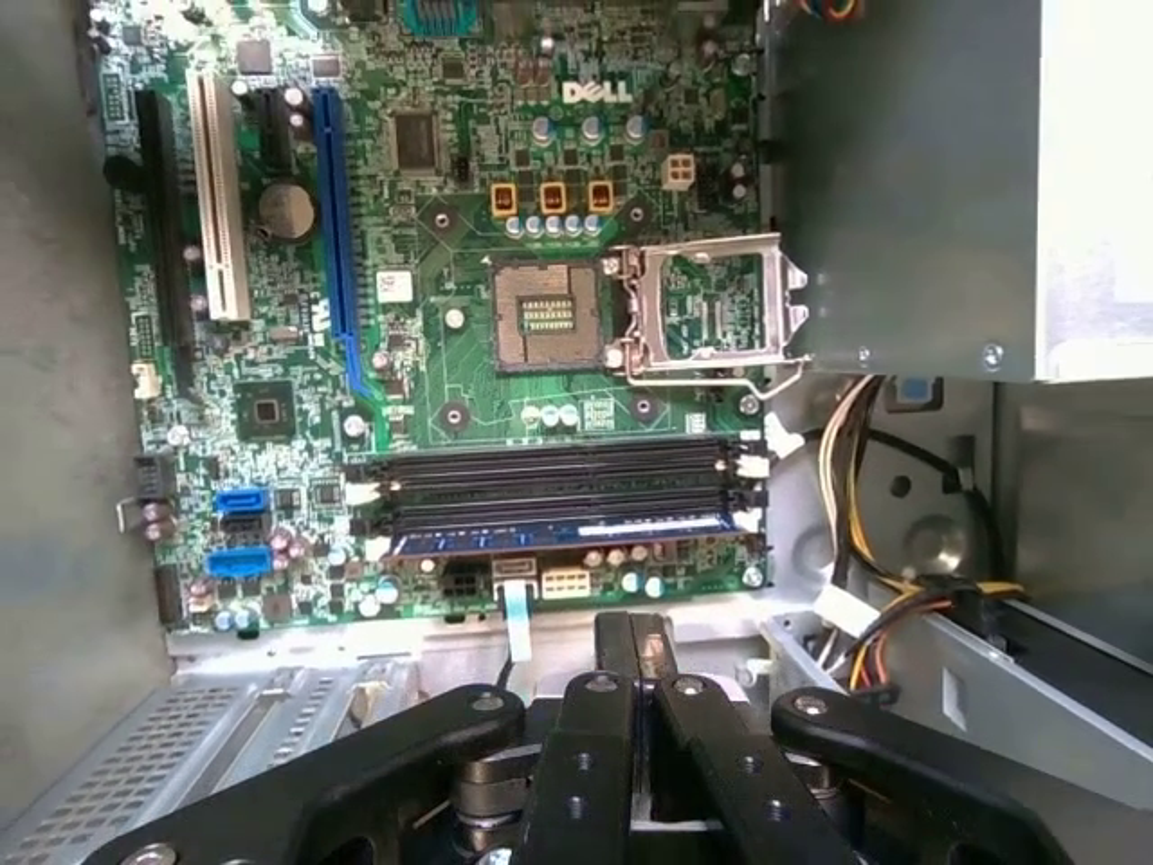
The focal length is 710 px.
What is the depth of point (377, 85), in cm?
26.4
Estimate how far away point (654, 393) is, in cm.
28.7
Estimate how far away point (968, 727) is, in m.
0.243
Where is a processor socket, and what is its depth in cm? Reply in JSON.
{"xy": [541, 310], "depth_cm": 27.8}
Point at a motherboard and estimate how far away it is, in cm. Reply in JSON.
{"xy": [449, 215], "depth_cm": 27.2}
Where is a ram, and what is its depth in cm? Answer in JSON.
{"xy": [559, 536], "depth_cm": 27.1}
